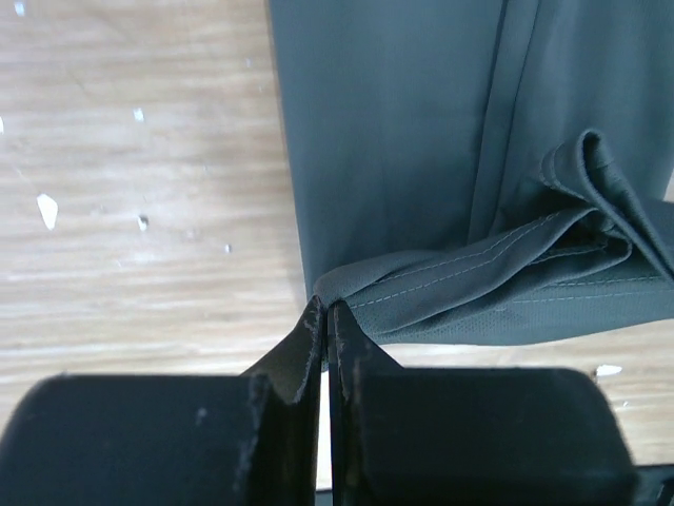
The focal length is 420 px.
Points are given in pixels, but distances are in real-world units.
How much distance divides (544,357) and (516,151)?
141 millimetres

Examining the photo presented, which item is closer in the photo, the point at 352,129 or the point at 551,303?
the point at 551,303

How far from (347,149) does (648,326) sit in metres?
0.221

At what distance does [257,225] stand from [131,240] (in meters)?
0.068

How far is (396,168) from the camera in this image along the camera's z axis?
20.4cm

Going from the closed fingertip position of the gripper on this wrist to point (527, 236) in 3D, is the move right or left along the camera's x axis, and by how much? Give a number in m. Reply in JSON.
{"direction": "right", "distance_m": 0.075}

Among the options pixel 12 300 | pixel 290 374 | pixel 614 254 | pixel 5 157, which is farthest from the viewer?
pixel 12 300

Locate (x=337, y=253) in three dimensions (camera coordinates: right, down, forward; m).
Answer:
(0.000, -0.001, 0.214)

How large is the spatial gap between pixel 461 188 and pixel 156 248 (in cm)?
16.2

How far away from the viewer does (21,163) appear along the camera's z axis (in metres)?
0.199

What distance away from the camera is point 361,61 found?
0.185m

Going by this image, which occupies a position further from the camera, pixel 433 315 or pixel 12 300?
pixel 12 300

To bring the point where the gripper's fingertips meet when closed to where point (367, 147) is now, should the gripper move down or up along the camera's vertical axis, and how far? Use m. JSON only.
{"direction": "up", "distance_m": 0.070}

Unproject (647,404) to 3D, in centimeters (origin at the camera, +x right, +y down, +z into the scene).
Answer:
(21.5, 10.3, 28.4)

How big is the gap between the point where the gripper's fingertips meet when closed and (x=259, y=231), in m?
0.085

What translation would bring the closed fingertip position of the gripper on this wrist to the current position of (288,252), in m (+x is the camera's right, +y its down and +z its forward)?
(-0.024, -0.020, 0.075)

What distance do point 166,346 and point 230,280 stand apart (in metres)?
0.060

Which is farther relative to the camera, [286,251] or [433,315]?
[286,251]

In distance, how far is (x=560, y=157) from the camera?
143mm

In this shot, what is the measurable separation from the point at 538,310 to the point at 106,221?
210 mm

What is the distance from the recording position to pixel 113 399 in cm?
3.3

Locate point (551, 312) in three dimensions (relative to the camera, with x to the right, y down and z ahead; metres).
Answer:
(0.087, 0.023, 0.169)

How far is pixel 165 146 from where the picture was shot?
0.199 meters

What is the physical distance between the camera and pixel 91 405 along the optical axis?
32 millimetres

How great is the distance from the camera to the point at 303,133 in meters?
0.195

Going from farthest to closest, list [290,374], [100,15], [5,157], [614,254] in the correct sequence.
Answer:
[5,157] > [100,15] > [614,254] > [290,374]

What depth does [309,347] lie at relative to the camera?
9.7cm
